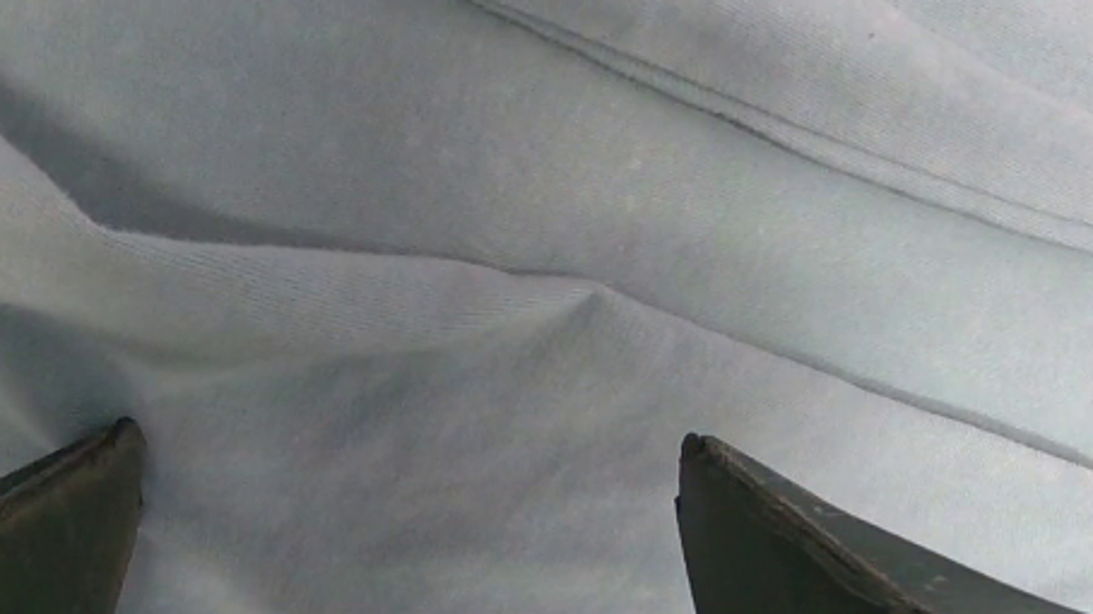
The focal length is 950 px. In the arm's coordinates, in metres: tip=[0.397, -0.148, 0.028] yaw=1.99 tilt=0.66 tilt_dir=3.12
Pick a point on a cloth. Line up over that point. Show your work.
Cloth: pixel (427, 133)
Spot straight below the gripper: (381, 416)
Error right in the picture: about 0.008 m
Error up in the picture: about 0.048 m
Picture right, in the arm's axes = (cos(yaw), sin(yaw)) = (cos(1.99), sin(1.99)) = (-0.407, 0.913)
Picture up, in the arm's axes = (-sin(yaw), cos(yaw)) = (-0.913, -0.407)
Move = error right * picture right + error up * picture up = 0.008 * (-0.407, 0.913) + 0.048 * (-0.913, -0.407) = (-0.047, -0.012) m
Goal = tip + move = (0.397, -0.148) + (-0.047, -0.012) = (0.350, -0.160) m
Length of the move = sqrt((-0.047)^2 + (-0.012)^2) = 0.049 m
Lined up to begin with (within 0.02 m)? 0.049 >= 0.02, so no
